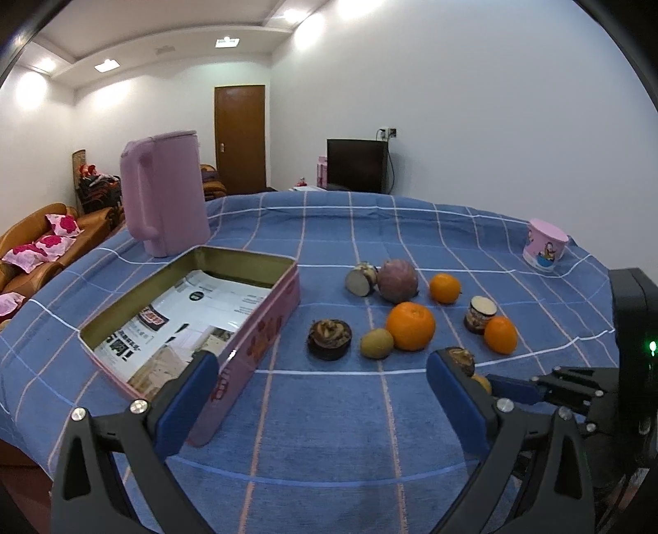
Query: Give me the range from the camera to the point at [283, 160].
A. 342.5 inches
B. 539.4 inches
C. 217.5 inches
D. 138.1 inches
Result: D
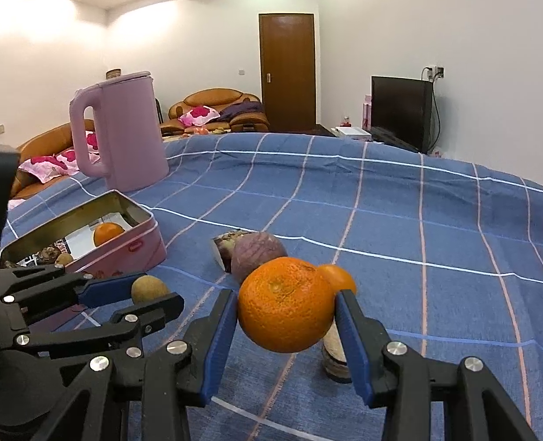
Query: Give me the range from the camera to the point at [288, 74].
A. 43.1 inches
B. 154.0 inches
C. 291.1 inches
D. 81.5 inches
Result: B
